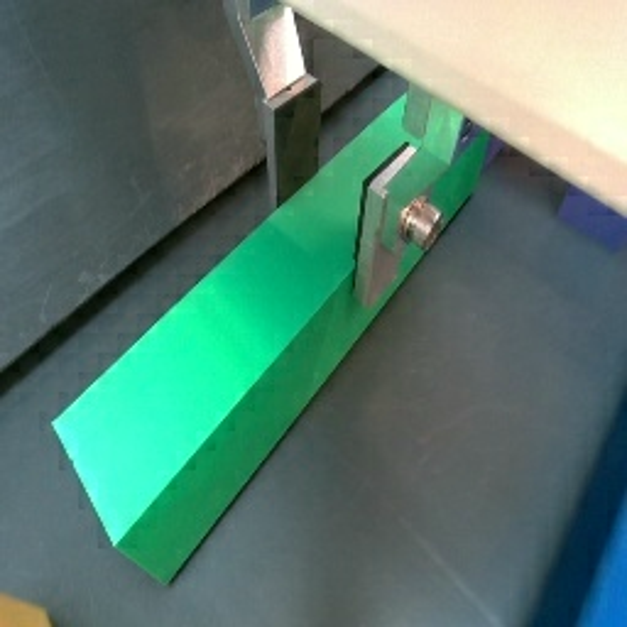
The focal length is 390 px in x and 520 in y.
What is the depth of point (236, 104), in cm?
21.1
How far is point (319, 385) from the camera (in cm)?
15.1
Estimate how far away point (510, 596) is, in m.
0.119
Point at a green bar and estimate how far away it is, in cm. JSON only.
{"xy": [170, 434], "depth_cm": 10.2}
